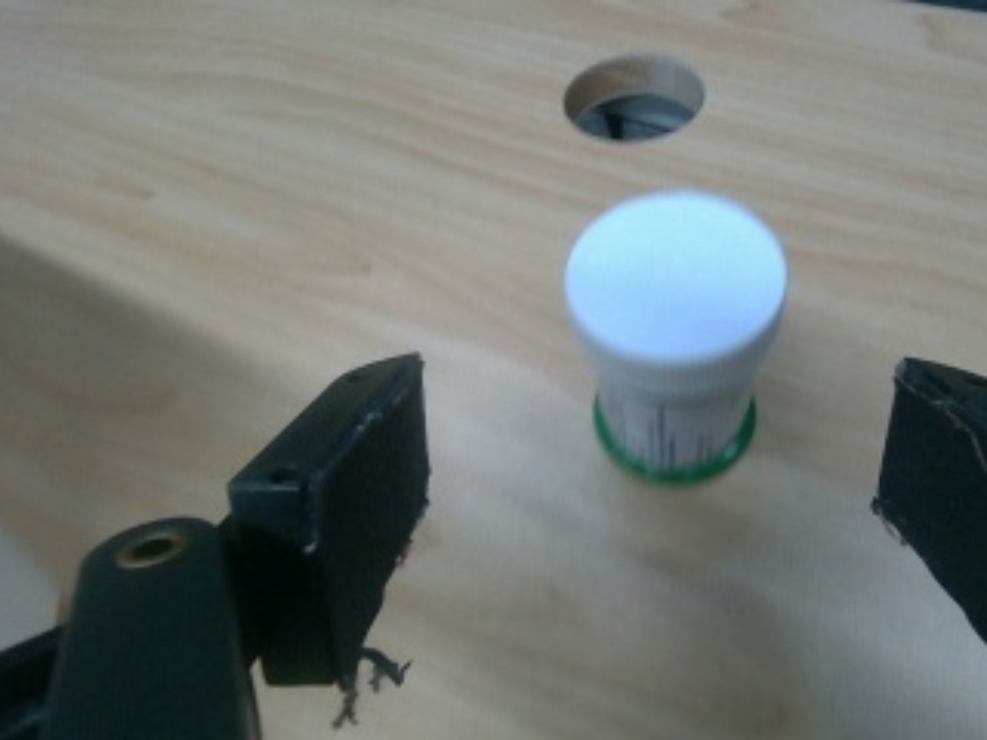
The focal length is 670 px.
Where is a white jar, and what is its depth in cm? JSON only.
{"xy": [677, 331], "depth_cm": 11.6}
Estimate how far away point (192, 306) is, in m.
0.20
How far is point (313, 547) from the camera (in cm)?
6.7
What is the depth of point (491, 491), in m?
0.16
